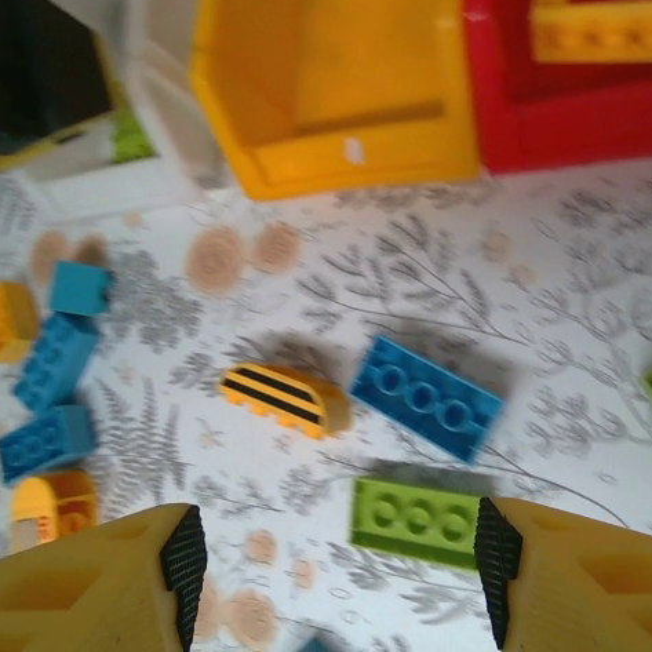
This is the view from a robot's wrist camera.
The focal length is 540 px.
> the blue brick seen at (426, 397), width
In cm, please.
3.1
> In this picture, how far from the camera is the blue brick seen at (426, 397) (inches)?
9.3
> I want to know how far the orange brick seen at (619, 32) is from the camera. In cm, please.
21.6
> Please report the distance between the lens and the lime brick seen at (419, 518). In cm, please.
24.2
